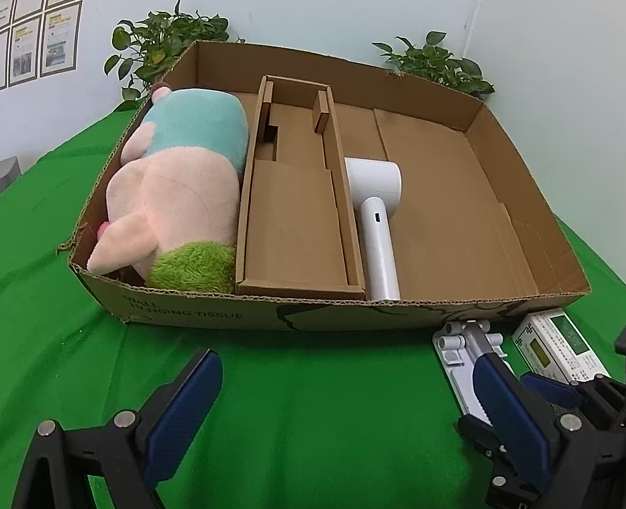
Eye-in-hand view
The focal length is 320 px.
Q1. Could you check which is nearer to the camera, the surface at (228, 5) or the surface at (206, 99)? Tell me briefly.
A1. Looks like the surface at (206, 99).

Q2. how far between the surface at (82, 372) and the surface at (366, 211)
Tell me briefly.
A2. They're about 25.6cm apart.

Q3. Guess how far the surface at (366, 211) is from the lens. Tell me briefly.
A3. 26.5cm or so.

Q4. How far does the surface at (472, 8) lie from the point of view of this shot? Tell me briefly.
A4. It's roughly 86.3cm from the lens.

